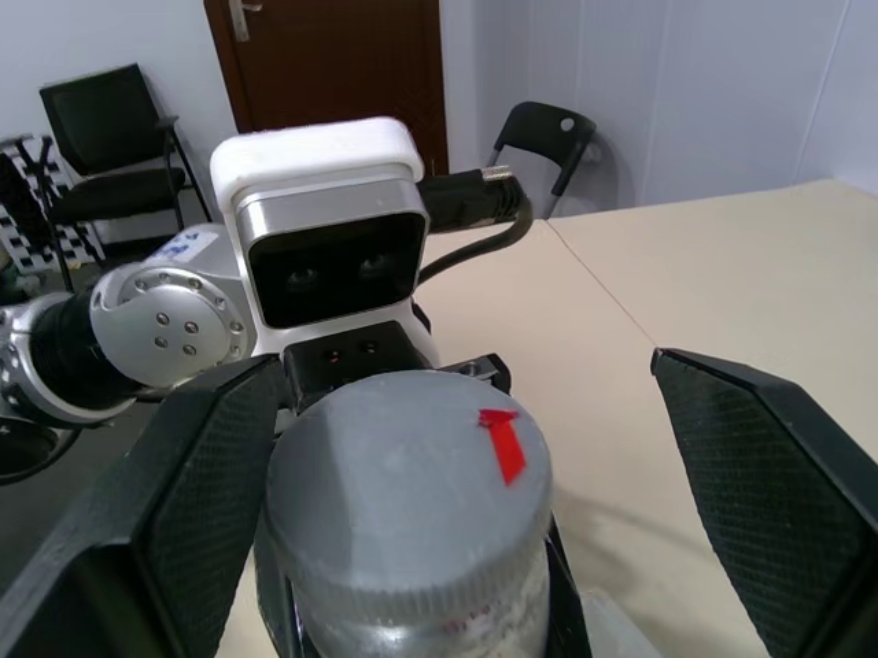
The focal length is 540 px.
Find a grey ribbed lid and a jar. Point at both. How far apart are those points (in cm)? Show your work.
Grey ribbed lid: at (405, 480), depth ≈ 7.8 cm
Jar: at (410, 623), depth ≈ 6.8 cm
Difference in the image plane ≈ 1.5 cm
Depth difference = 7.8 - 6.8 = 1.0 cm
Straight-line distance = √(difference in the image plane² + depth difference²) = √(1.5² + 1.0²) = 1.8 cm
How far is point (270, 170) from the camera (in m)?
0.115
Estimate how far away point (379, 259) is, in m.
0.133
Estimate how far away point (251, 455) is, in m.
0.079
